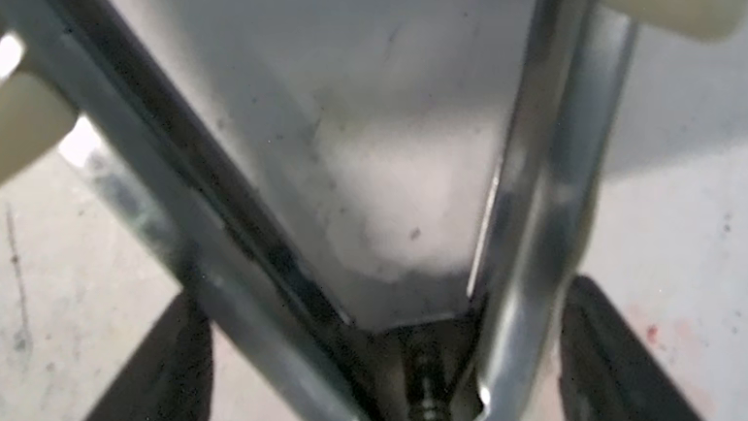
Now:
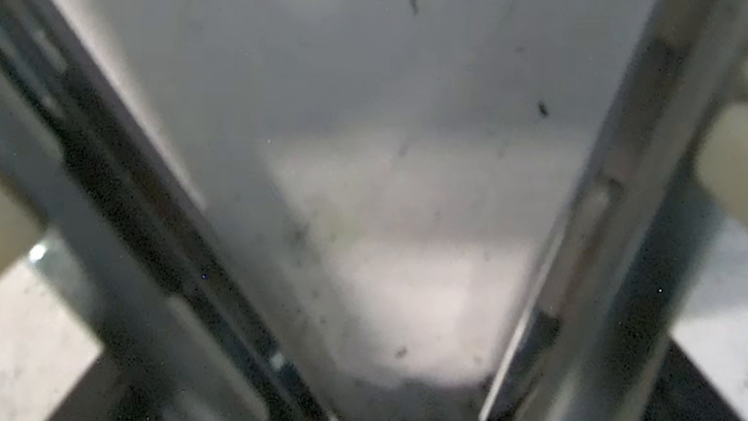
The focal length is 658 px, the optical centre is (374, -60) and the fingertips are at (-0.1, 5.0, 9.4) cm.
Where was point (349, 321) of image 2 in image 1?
[365, 209]
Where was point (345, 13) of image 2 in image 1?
out of view
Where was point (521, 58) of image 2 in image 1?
out of view
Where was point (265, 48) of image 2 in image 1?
out of view
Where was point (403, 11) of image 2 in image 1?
out of view
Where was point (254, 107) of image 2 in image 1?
[262, 13]
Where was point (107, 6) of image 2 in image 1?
out of view
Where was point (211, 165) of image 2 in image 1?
[230, 73]
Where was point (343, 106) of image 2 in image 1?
[335, 1]
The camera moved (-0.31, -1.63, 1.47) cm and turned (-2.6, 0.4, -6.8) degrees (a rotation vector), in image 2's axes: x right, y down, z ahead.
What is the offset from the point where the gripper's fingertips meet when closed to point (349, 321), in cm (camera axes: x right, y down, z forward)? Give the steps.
In image 1: (365, 209)
Lens distortion: small
With the camera's turn undone = (365, 209) rotated by (2.6, -0.4, 6.8) degrees = (331, 172)
Parallax in y = 172 − 321 = -149 px
Pixels from centre = 172 − (-60) = 232 px
Depth = (focal length × move down − pixels from centre × move ahead) / parallax = (658 × (-1.63) − 232 × 1.47) / (-149) = (-1072.54 − 341.04) / (-149) = -1413.58 / (-149) = 9.5 cm
Right of the camera ≈ -0.4 cm
Down from the camera ≈ 5.1 cm
From the fingertips = (right, down, depth) − fingertips = (-0.4, 5.1, 9.5) − (-0.1, 5.0, 9.4) = (-0.3, 0.1, 0.1) cm
Between the fingers? yes
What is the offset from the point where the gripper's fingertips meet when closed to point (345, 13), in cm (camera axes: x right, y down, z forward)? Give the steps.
In image 1: out of view, so can't triangulate
Depth by eye ≈ 8.0 cm
Right of the camera = (x − centre x) × depth / focal length = (345 − 374) × 8.0 / 658 = -0.4 cm
Down from the camera = (y − centre y) × depth / focal length = (13 − (-60)) × 8.0 / 658 = 0.9 cm
From the fingertips = (right, down, depth) − fingertips = (-0.4, 0.9, 8.0) − (-0.1, 5.0, 9.4) = (-0.3, -4.1, -1.4) cm
Between the fingers? no
